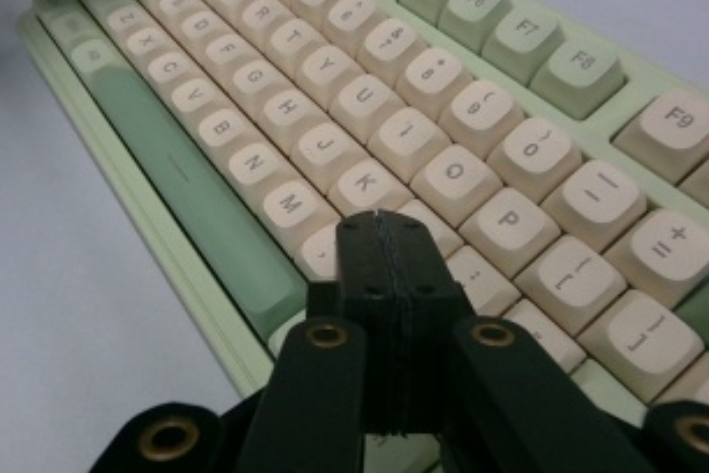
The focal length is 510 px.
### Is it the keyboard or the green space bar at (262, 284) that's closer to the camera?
The green space bar sits closer.

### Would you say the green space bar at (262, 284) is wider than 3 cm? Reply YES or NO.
NO.

